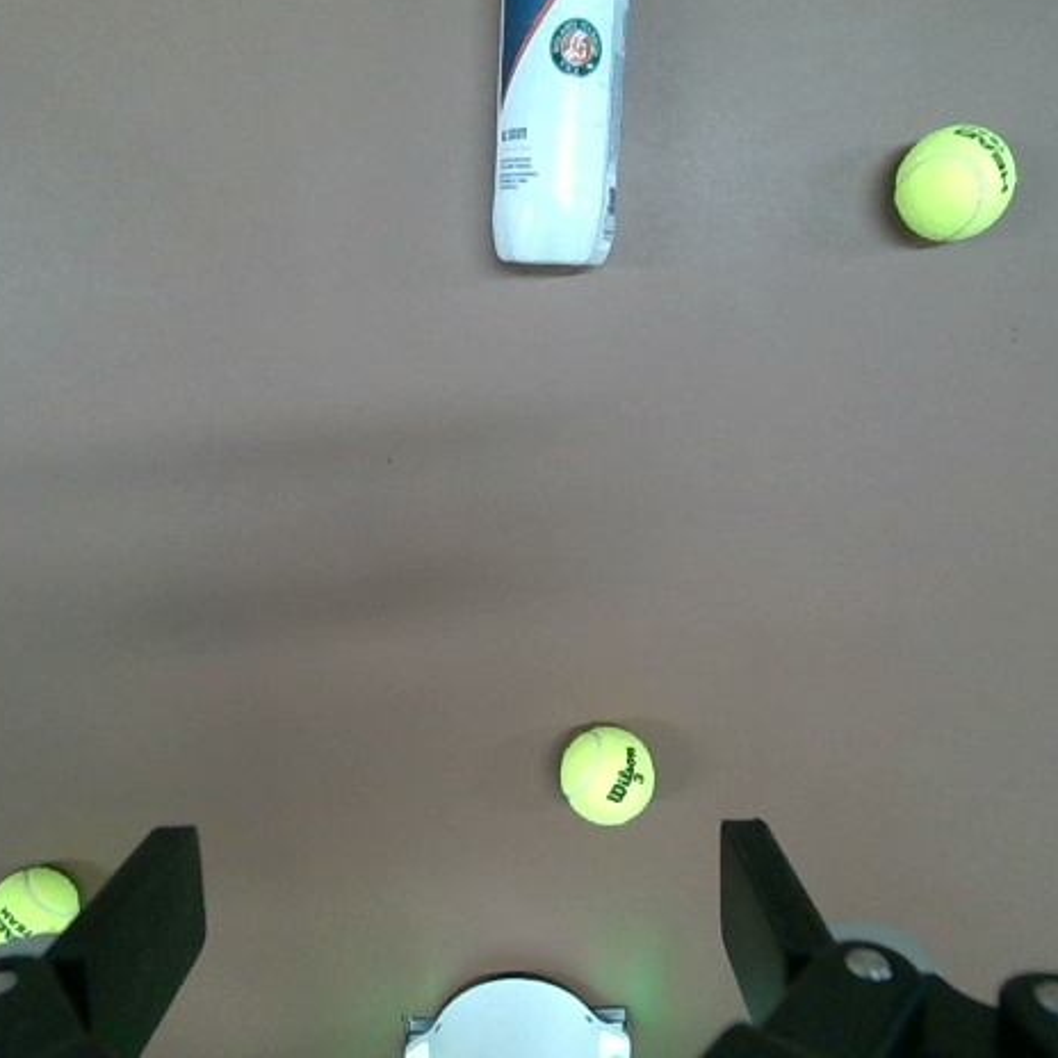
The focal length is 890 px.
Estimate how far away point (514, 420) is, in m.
0.61
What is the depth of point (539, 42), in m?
0.49
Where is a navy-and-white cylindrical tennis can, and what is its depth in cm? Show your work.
Location: (564, 10)
Edge pixels: (497, 110), (618, 115)
Size in pixels = sqrt((618 - 497)^2 + (115 - 110)^2) = 121 px
Actual size: about 7.0 cm
Distance from the camera = focal length * actual size / size in pixels = 890 * 7.0 / 121 = 51.5 cm
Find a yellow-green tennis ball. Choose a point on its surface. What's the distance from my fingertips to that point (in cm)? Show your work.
Where the fingertips would meet: pixel (462, 835), depth: about 16.4 cm
Yellow-green tennis ball: pixel (958, 174), depth: about 51.7 cm
Ahead = object depth - fingertip depth = 51.7 - 16.4 = 35.3 cm
Right of the fingertips: about 26.9 cm
Down from the fingertips: about -26.1 cm
Straight-line distance = sqrt(ahead^2 + right^2 + down^2) = sqrt(35.3^2 + 26.9^2 + (-26.1)^2) = 51.5 cm
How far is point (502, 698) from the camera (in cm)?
66.8
